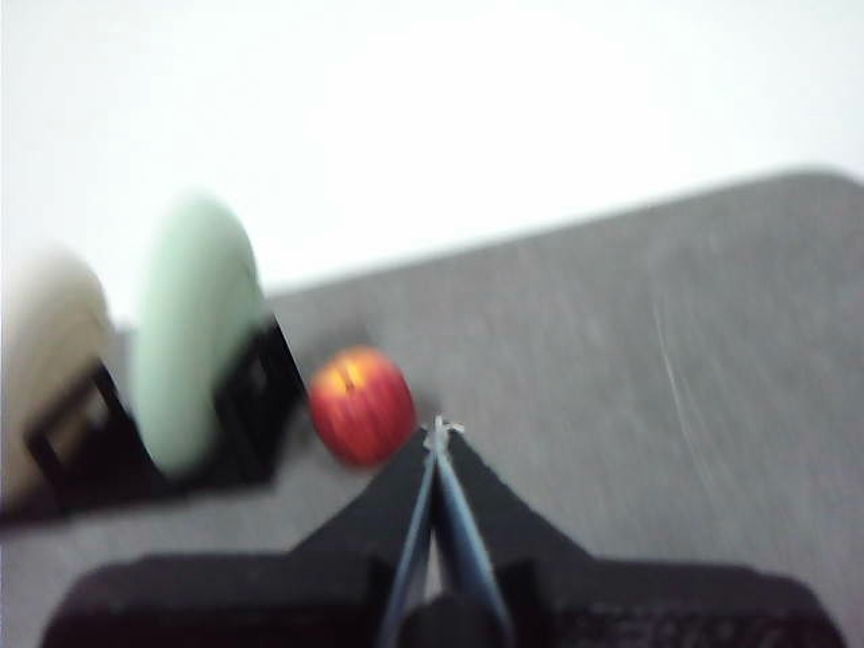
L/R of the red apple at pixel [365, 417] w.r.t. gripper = left
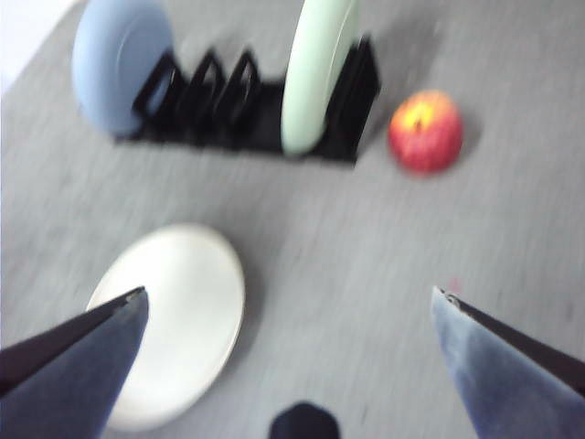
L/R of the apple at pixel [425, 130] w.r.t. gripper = right
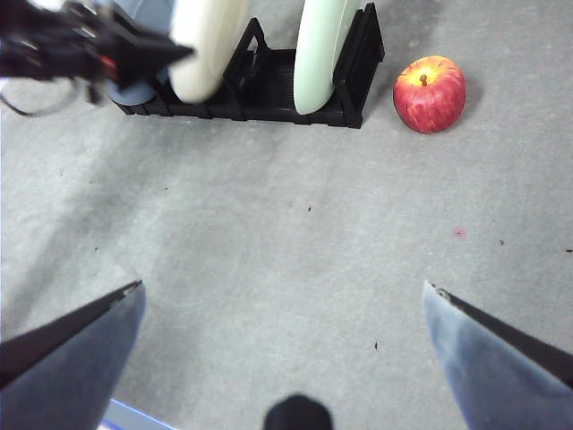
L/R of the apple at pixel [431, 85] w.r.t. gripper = right
